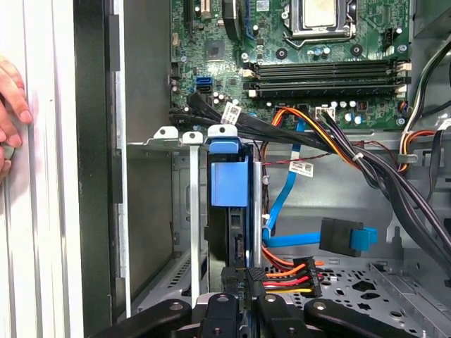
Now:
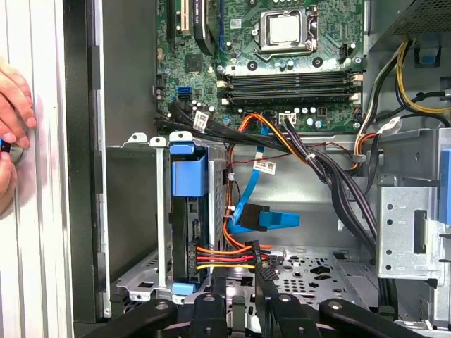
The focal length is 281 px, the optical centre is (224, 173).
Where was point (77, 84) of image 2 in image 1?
[91, 63]
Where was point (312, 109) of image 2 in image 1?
[352, 103]
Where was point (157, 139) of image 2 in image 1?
[191, 134]
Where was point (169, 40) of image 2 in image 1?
[186, 23]
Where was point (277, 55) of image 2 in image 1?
[311, 42]
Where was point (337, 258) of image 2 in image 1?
[379, 271]
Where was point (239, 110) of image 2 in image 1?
[268, 104]
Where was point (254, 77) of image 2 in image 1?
[284, 66]
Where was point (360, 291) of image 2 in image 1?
[429, 317]
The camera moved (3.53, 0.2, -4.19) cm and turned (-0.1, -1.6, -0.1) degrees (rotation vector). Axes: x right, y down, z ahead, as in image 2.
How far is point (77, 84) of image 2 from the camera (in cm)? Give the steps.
Match in image 1: (91, 63)
Lens distortion: small
Without the rotation = (91, 63) rotated by (0.1, 1.6, 0.1) degrees = (101, 64)
Shift in x = 101 - 77 = 24 px
Pixels from centre = 101 - 224 = -123 px
Depth = (focal length * move right - pixels from centre * move ahead) / shift = (281 * 3.53 - (-123) * (-4.19)) / 24 = (991.93 - 515.37) / 24 = 476.56 / 24 = 19.9 cm
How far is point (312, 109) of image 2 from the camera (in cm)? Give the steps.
Match in image 1: (352, 103)
Lens distortion: small
Without the rotation = (352, 103) rotated by (0.1, 1.6, 0.1) degrees = (362, 102)
Shift in x = 362 - 312 = 50 px
Pixels from centre = 362 - 224 = 138 px
Depth = (focal length * move right - pixels from centre * move ahead) / shift = (281 * 3.53 - 138 * (-4.19)) / 50 = (991.93 - (-578.22)) / 50 = 1570.15 / 50 = 31.4 cm
